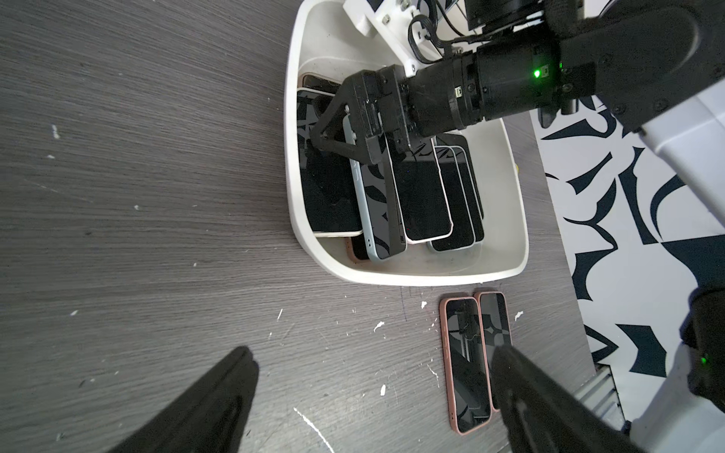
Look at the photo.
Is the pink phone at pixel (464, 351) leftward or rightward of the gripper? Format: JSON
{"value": "right"}
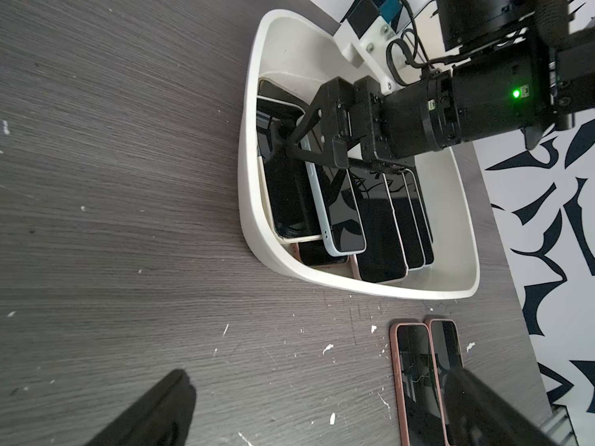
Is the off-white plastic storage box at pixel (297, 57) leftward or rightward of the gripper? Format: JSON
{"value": "left"}
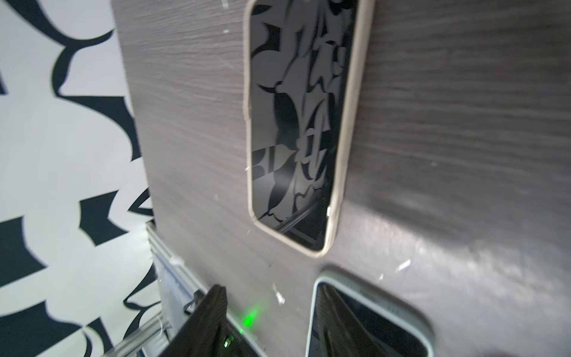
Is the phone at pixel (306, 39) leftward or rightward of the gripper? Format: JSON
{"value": "right"}
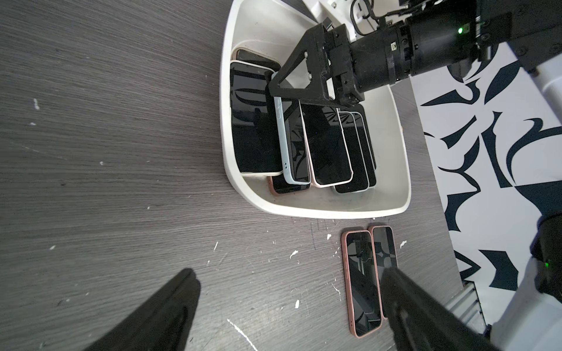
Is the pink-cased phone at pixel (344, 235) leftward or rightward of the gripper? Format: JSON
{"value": "right"}
